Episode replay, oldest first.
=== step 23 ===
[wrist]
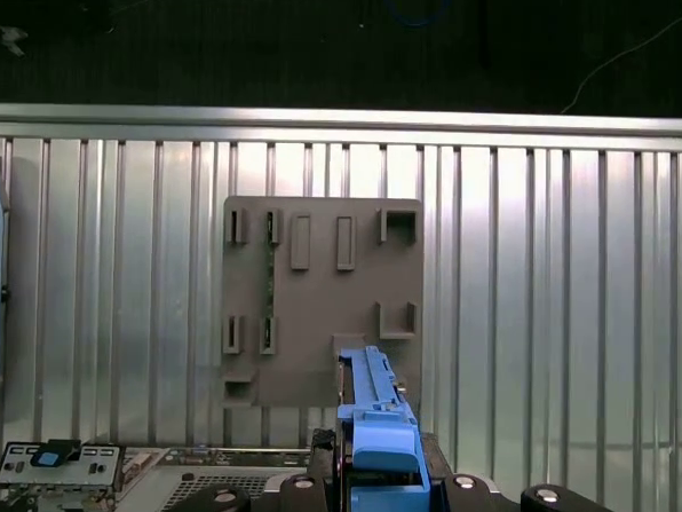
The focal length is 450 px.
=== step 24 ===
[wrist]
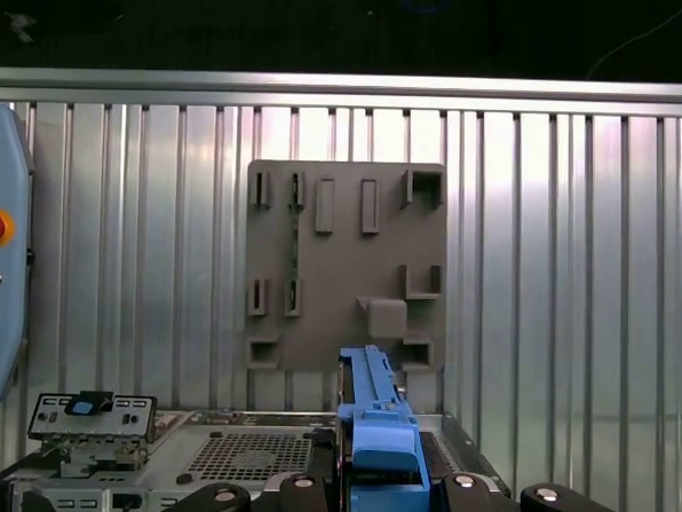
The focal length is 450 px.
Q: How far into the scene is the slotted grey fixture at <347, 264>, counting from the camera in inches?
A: 18.3
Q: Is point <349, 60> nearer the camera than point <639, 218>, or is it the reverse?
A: point <639, 218>
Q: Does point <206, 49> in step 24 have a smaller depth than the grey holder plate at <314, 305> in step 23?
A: no
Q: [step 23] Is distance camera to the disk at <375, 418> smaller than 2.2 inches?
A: no
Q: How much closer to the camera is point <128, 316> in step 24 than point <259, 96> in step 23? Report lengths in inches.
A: 32.5
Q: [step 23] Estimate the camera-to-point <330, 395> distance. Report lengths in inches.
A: 18.4
